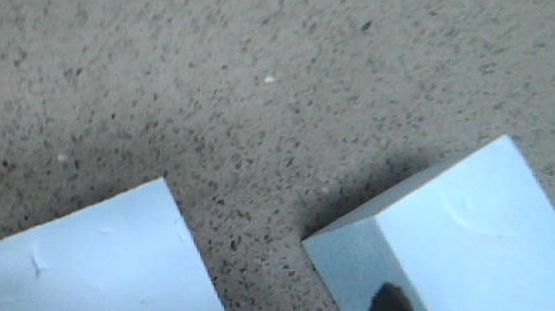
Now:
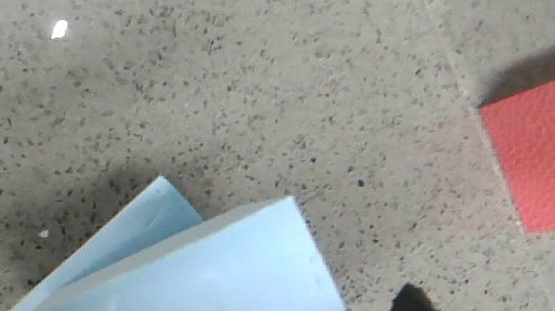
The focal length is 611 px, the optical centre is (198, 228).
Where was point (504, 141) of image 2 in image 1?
out of view
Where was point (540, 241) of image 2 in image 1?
out of view
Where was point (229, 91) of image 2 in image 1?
[497, 109]
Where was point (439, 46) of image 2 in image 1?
out of view
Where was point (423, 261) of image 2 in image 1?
out of view
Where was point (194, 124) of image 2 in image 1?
[465, 129]
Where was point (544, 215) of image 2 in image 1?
out of view
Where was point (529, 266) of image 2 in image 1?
out of view
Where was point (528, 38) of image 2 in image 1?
out of view
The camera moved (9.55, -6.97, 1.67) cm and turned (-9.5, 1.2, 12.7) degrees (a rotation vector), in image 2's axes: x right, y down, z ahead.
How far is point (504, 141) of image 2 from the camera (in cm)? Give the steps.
Match in image 1: out of view, so can't triangulate
Depth by eye ≈ 26.4 cm
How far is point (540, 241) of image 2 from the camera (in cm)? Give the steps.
Match in image 1: out of view, so can't triangulate
Depth by eye ≈ 27.5 cm
